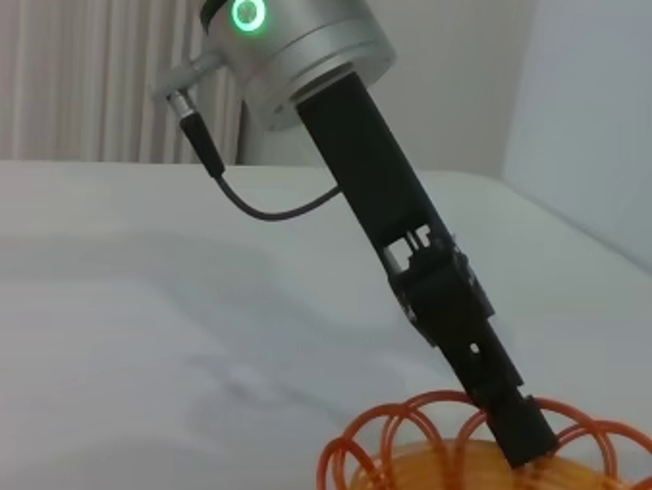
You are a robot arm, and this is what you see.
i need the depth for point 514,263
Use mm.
690mm
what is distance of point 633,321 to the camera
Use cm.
62.3cm
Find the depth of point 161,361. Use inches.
19.7in
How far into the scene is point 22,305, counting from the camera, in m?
0.538m
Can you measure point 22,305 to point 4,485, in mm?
155mm
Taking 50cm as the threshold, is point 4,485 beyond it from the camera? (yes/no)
No
